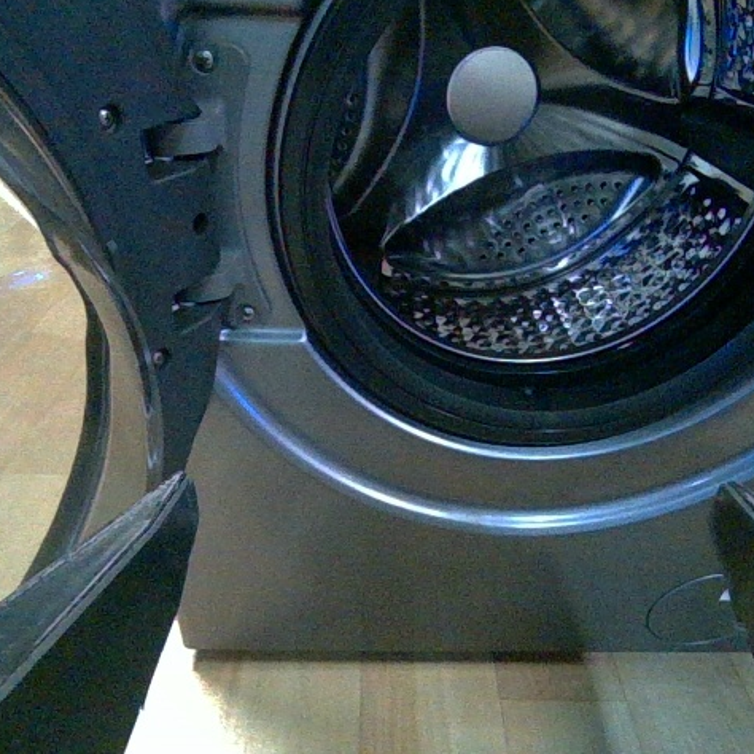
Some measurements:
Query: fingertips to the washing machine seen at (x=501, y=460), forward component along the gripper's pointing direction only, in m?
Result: about 0.321 meters
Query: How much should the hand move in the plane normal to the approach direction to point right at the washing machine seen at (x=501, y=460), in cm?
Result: right 7.9 centimeters; down 23.6 centimeters
